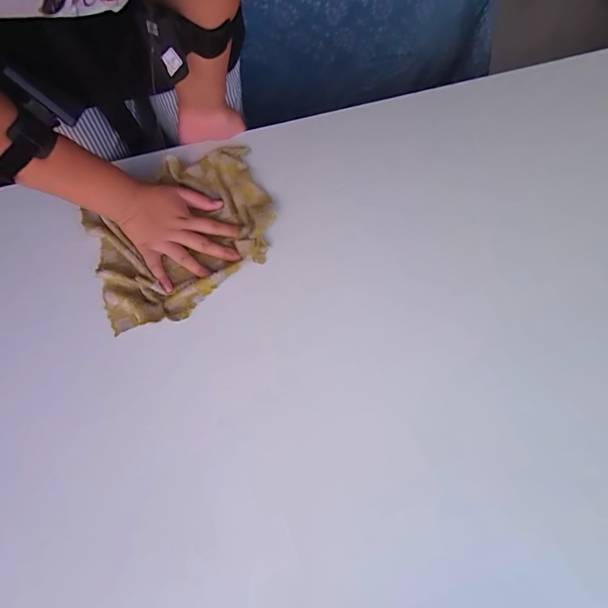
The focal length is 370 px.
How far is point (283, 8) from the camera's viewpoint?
753mm

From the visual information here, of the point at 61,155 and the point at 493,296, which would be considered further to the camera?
the point at 493,296

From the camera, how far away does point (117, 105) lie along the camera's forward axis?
1.528 feet

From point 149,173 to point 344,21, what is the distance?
2.120 ft

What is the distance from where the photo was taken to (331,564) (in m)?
0.787

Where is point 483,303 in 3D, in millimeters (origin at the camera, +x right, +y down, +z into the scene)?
(570, -2, 1165)

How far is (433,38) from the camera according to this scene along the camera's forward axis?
0.963 metres

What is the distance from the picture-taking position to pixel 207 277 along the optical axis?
46.2cm

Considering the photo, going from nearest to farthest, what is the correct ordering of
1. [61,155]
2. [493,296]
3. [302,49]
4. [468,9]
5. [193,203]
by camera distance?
[61,155] → [193,203] → [302,49] → [468,9] → [493,296]

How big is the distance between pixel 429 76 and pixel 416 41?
0.122 m

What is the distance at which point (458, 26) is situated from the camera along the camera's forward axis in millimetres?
959

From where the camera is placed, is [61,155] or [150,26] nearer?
[150,26]

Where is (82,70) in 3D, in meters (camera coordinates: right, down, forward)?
(-0.254, -0.268, 0.421)

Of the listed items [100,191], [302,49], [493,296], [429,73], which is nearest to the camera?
[100,191]

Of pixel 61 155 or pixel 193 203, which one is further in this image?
pixel 193 203

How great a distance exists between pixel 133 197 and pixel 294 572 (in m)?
0.788

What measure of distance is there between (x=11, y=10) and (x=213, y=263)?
0.286m

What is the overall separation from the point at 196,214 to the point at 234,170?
0.089 meters

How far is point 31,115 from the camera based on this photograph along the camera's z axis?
14.49 inches

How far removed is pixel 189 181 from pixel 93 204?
12.4 centimetres

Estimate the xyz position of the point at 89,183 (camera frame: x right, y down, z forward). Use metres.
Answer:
(-0.244, -0.137, 0.418)

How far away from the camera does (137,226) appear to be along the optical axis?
1.518 ft

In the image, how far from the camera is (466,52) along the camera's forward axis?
99.2 cm
